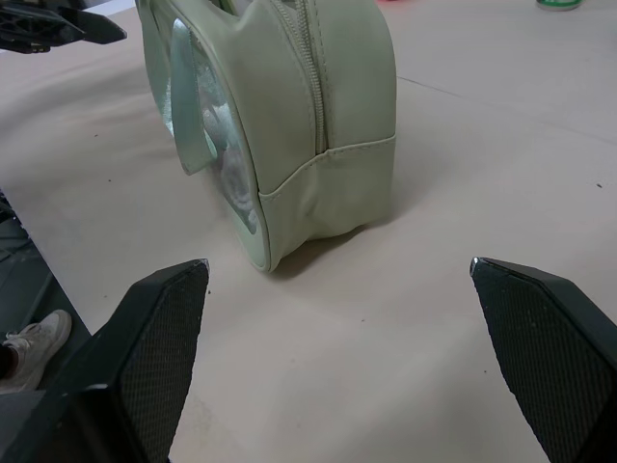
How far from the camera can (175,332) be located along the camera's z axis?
3.02 inches

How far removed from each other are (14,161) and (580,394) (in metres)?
0.454

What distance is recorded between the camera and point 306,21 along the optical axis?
0.174 m

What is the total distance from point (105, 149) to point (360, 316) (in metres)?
0.296

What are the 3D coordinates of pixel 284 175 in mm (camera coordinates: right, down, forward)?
(-9, -28, 193)

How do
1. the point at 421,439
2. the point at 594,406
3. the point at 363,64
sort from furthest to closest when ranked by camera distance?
the point at 363,64 > the point at 421,439 > the point at 594,406

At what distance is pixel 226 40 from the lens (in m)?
0.165

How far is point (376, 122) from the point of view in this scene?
0.205 metres

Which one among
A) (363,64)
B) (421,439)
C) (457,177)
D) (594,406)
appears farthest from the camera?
(457,177)

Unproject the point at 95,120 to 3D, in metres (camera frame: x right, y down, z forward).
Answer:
(-0.222, -0.118, 0.403)

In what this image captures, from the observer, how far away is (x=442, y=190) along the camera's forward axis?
262mm

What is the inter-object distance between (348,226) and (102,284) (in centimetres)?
16.6

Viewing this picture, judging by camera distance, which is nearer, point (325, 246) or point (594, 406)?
point (594, 406)

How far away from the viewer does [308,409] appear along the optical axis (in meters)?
0.171

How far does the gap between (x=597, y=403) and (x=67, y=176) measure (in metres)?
0.389

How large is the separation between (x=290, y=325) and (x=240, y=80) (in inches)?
4.94

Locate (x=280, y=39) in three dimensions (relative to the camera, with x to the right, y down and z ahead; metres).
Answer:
(-0.011, -0.087, 0.172)

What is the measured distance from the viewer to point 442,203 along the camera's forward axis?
0.834ft

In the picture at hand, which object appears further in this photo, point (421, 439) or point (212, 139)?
point (212, 139)

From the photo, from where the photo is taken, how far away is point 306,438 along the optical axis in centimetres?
16.3

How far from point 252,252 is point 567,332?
0.606 ft

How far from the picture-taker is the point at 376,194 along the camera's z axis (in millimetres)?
231

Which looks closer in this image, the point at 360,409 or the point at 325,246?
the point at 360,409
